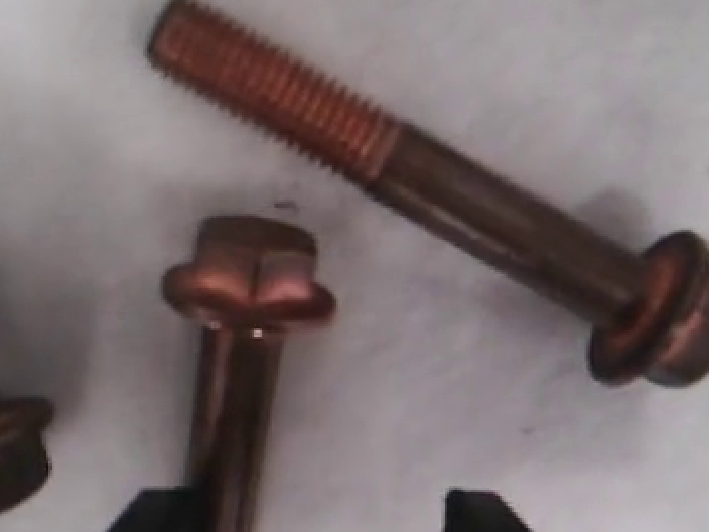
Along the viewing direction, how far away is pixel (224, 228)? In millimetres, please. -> 114 mm
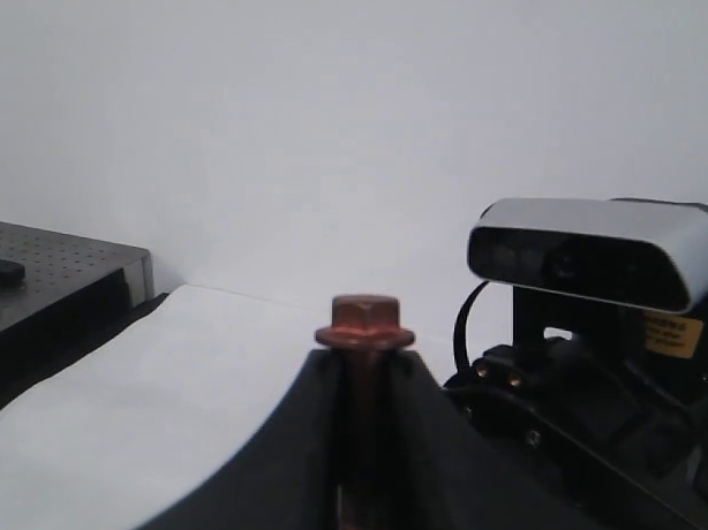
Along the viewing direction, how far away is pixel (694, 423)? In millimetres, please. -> 178 mm
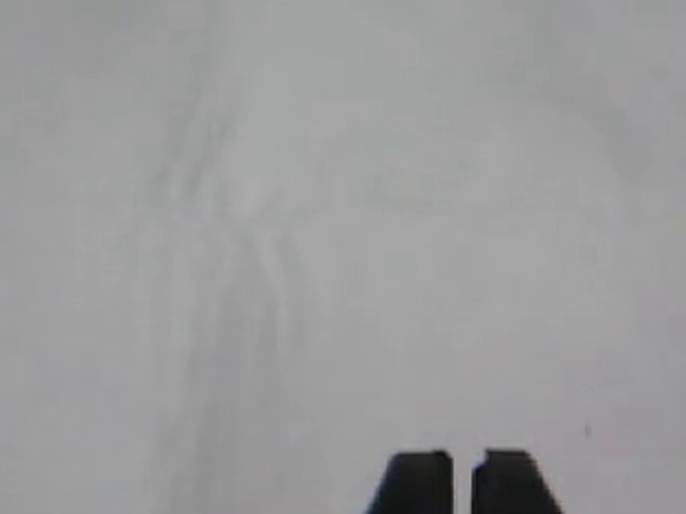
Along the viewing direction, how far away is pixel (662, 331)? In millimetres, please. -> 288 mm
